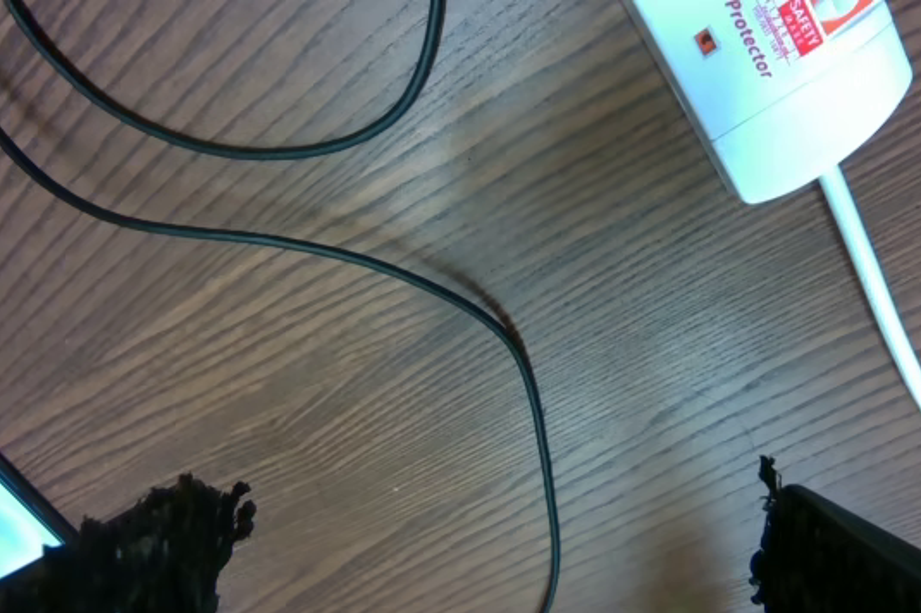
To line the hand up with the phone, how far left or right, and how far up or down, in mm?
Shift 289 mm left and 180 mm down.
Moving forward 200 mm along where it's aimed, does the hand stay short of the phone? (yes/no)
no
